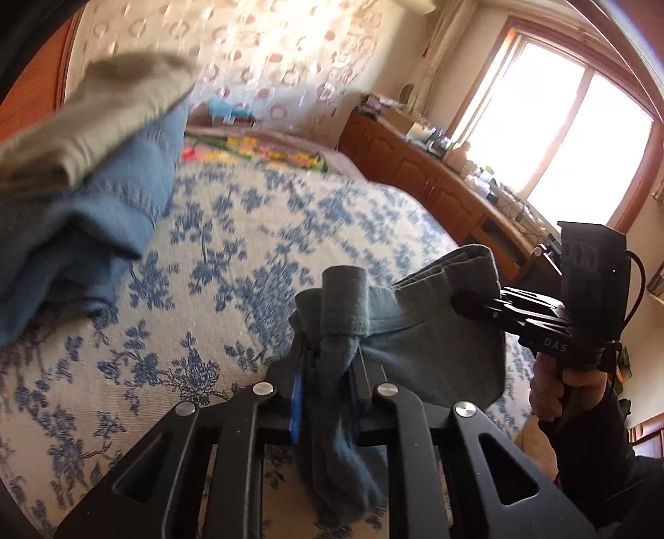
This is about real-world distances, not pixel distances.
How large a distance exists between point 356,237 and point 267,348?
0.613 feet

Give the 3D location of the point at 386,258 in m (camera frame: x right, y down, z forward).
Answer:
(0.073, -0.024, 0.303)

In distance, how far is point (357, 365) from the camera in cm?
9.1

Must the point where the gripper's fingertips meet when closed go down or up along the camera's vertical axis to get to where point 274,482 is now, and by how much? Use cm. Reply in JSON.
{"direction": "down", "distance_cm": 7.9}

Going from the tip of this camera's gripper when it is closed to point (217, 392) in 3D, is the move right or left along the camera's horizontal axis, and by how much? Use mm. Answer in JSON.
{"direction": "left", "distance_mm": 65}

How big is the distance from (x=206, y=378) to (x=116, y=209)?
11.0 centimetres

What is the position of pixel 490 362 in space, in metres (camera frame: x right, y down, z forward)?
(0.115, 0.058, 0.145)

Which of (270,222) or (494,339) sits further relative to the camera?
(270,222)

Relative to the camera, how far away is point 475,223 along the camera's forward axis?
3.897 feet

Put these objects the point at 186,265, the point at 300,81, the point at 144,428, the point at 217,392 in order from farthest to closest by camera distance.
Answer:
the point at 300,81, the point at 186,265, the point at 217,392, the point at 144,428

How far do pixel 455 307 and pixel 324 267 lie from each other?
0.131m

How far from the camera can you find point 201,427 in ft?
0.199

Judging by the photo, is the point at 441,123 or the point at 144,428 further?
the point at 441,123

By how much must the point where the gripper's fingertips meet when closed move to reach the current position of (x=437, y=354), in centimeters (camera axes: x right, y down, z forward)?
(7.0, 1.2, 1.4)

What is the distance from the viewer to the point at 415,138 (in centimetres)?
149.8

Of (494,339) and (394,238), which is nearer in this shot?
(494,339)

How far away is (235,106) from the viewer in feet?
4.739

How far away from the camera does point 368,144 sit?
5.652 ft

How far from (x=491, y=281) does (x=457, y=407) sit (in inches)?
4.91

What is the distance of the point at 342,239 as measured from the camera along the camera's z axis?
293 mm

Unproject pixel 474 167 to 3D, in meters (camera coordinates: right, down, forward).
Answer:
(0.932, -0.703, 1.312)

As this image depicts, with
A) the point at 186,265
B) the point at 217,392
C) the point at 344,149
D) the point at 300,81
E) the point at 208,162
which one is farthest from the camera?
the point at 344,149

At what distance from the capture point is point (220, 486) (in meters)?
0.039

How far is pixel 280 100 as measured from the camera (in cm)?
154.1

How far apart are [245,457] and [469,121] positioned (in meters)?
2.121

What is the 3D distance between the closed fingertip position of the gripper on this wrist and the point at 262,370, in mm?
55

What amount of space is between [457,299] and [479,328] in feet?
0.101
